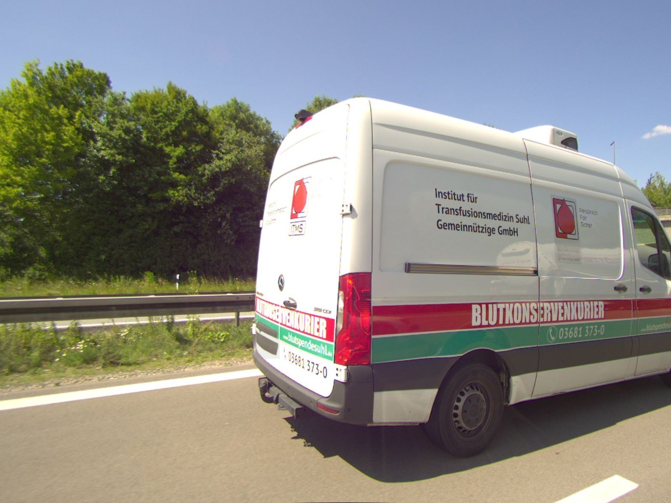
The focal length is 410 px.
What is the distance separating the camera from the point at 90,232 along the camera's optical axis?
2583 centimetres

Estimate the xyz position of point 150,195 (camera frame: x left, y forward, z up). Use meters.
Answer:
(12.27, 27.78, 3.55)

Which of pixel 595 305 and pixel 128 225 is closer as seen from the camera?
pixel 595 305

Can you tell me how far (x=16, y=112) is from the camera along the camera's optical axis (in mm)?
1877

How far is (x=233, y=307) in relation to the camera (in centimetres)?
229

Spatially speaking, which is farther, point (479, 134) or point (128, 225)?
point (128, 225)

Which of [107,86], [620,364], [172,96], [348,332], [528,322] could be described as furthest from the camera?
[620,364]

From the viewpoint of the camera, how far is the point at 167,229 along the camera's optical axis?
27.7 metres

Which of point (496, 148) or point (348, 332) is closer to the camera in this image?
point (348, 332)

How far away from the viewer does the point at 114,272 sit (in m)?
24.6

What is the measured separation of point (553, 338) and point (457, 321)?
130cm

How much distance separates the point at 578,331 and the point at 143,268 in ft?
88.6

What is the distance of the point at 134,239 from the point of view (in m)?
26.6

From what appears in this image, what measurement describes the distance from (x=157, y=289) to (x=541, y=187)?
74.8 feet

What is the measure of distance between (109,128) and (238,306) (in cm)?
106

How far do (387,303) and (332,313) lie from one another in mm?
446

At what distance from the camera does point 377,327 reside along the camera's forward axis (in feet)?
8.52

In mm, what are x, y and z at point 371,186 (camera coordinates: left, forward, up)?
(-231, 2651, 403)

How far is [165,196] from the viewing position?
92.1ft

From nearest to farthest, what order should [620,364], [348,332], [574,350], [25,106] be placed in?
1. [25,106]
2. [348,332]
3. [574,350]
4. [620,364]

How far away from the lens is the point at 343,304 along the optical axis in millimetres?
2580

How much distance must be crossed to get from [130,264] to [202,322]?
88.3ft

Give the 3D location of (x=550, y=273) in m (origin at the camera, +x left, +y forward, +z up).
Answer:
(-1.90, 3.61, -0.19)
